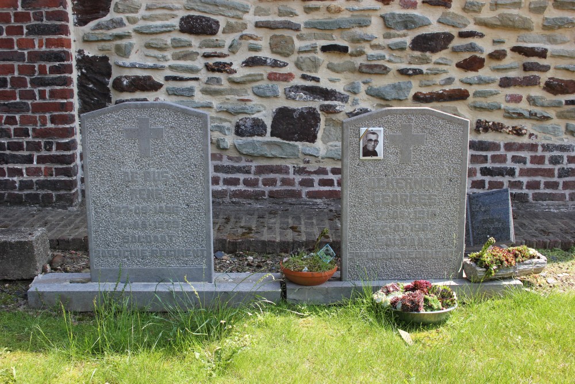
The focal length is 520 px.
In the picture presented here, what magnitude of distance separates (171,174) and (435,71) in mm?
2880

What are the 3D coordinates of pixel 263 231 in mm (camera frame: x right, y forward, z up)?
(-198, 4312, -324)

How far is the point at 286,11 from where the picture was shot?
4.80 m

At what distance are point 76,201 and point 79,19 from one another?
5.52 feet

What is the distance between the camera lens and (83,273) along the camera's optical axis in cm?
346

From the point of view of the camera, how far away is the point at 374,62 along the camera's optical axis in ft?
16.0

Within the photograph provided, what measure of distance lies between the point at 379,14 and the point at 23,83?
3299 mm

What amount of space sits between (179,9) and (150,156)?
2.17 m

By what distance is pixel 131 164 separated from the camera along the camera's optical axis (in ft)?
10.5

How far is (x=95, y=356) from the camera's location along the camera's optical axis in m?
2.61

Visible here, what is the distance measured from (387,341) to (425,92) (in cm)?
292

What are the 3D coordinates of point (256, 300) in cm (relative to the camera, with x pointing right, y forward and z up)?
(-19, 315, -66)

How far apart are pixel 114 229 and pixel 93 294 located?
1.34 ft

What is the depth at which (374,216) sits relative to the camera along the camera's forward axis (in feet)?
10.7

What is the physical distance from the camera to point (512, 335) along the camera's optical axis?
2.75 metres

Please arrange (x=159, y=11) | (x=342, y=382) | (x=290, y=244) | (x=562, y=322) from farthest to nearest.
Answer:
(x=159, y=11) > (x=290, y=244) > (x=562, y=322) > (x=342, y=382)

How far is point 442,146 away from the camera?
10.7 ft

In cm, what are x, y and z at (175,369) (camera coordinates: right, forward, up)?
(-54, 247, -84)

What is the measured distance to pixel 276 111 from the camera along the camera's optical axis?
4.95m

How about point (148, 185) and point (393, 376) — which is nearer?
point (393, 376)

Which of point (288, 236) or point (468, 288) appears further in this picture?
point (288, 236)

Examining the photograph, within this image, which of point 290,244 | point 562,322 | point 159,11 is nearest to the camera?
point 562,322
